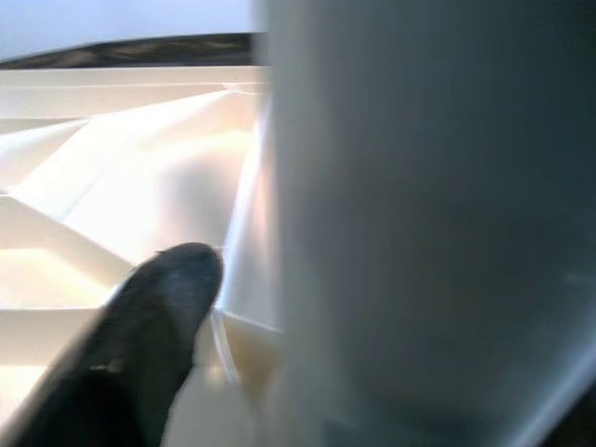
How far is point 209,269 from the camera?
0.293ft

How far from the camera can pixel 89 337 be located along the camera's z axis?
0.062 m

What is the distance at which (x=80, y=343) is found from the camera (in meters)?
0.062
